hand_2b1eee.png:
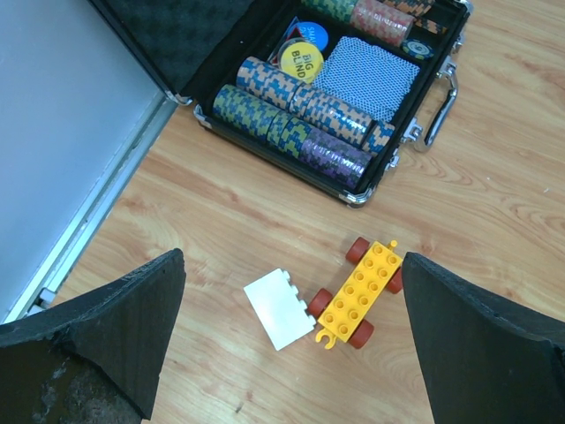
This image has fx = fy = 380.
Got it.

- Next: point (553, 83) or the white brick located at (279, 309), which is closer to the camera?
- the white brick located at (279, 309)
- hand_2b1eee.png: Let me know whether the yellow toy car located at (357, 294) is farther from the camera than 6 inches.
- yes
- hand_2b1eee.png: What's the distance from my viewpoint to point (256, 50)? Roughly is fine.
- 17 inches
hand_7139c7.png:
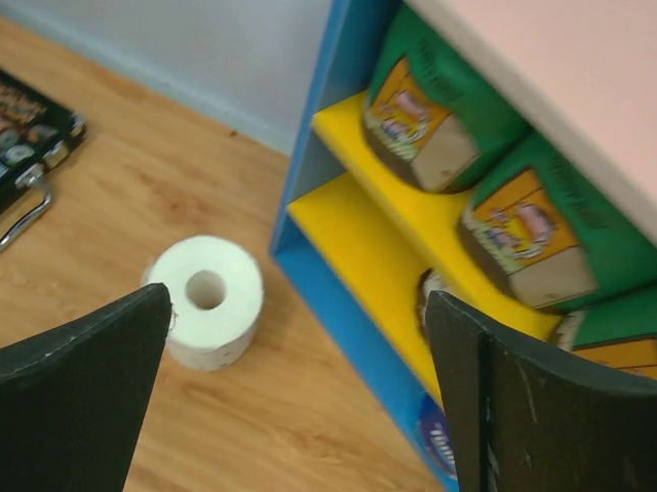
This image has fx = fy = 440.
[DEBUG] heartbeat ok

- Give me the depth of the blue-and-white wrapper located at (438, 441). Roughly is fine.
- 18 inches
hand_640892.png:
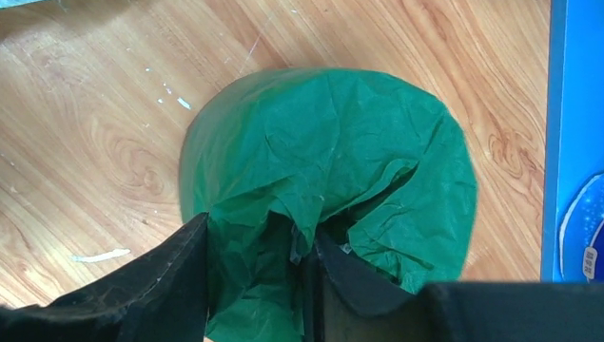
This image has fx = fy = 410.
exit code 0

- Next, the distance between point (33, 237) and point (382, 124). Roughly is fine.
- 8 inches
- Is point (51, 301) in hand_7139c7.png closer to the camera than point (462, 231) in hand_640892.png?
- no
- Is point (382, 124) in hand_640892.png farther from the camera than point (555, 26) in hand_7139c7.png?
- no
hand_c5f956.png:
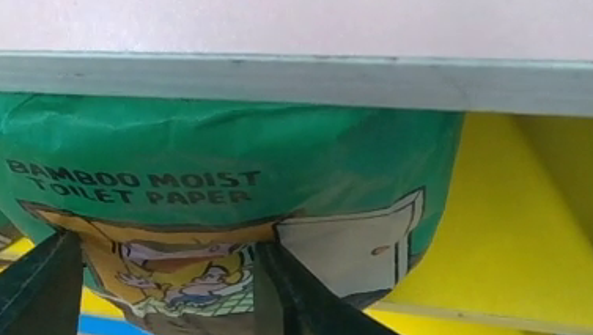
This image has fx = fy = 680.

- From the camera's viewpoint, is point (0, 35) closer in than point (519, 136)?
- yes
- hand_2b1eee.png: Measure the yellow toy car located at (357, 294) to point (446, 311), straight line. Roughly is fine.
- 10 inches
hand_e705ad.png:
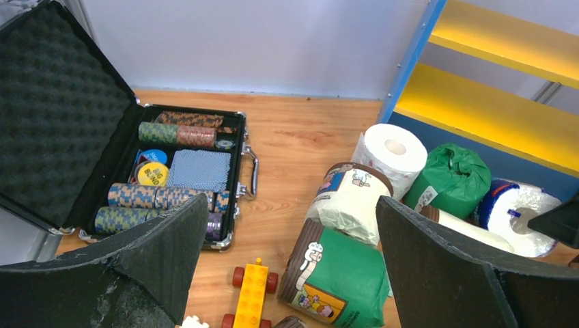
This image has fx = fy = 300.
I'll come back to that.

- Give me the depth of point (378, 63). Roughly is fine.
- 28 inches
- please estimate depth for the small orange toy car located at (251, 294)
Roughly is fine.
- 15 inches
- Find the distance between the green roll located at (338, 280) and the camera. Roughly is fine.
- 14 inches
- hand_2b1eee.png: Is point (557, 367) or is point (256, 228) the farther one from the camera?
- point (256, 228)
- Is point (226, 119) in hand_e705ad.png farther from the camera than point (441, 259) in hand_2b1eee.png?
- yes
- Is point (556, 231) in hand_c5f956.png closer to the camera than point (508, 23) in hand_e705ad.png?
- yes
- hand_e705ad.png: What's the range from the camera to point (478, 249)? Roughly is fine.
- 3 inches
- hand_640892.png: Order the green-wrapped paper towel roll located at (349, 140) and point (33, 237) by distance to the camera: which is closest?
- the green-wrapped paper towel roll located at (349, 140)
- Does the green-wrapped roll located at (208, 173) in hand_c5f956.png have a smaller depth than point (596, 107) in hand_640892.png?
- yes
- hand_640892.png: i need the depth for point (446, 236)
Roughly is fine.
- 6 inches
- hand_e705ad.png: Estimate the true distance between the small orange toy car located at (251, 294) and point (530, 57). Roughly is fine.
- 20 inches
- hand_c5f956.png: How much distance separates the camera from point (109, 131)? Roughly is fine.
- 4 inches
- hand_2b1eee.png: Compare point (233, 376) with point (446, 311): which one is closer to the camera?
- point (446, 311)
